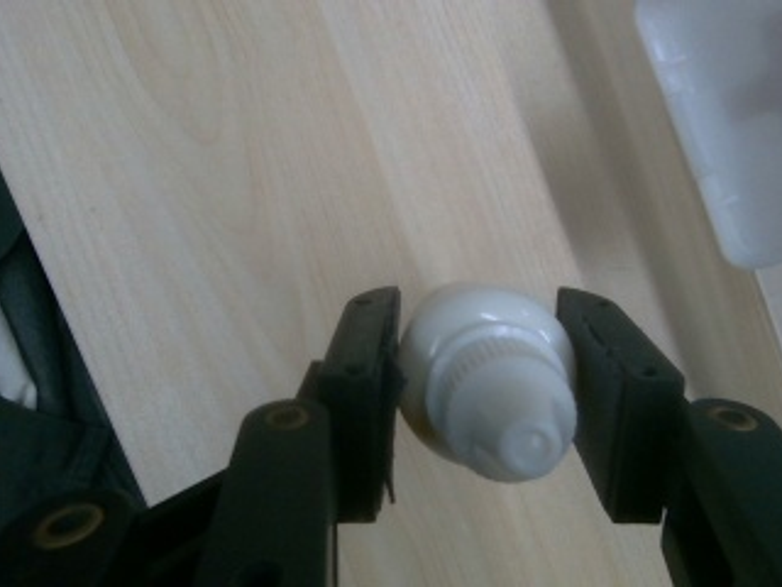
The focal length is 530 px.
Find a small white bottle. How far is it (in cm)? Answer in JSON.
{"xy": [487, 358], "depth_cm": 7.8}
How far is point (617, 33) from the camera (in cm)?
17.4
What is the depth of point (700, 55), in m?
0.12
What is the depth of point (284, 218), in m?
0.17
